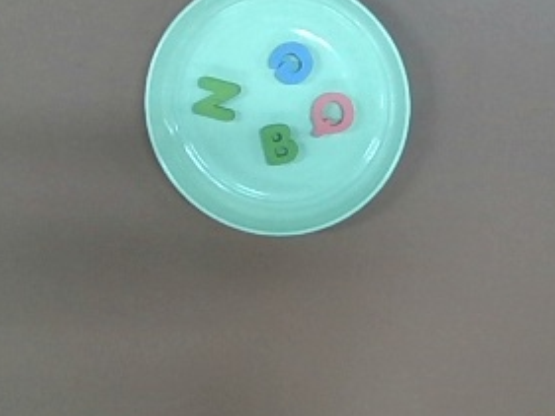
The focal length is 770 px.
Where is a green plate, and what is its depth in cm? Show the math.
Position in the image: (279, 81)
Opposite edges: (169, 176), (386, 32)
Apparent span = sqrt((386 - 169)^2 + (176 - 32)^2) = 260 px
True span ≈ 19.7 cm
Depth = focal length * true span / apparent span = 770 * 19.7 / 260 = 58.3 cm
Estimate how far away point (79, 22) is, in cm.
58.8
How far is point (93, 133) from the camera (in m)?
0.60
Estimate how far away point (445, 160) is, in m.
0.60
